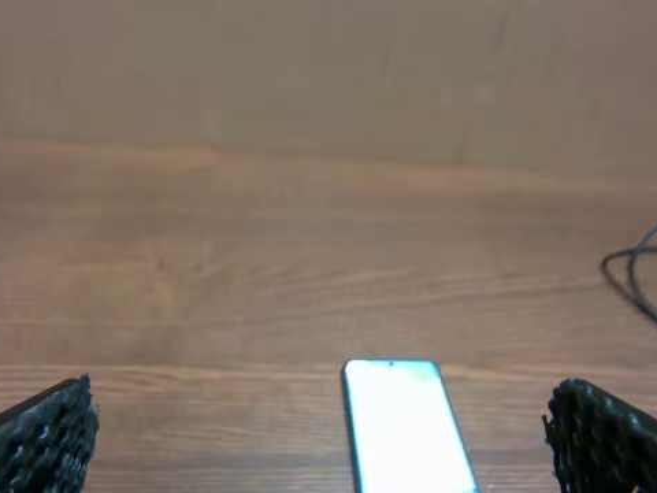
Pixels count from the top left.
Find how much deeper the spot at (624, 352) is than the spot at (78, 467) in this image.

~32.0 centimetres.

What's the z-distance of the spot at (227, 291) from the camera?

~40.3 centimetres.

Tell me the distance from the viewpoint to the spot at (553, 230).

~56.3 centimetres.

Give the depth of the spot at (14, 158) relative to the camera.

~54.2 centimetres.

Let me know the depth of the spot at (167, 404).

~30.5 centimetres.

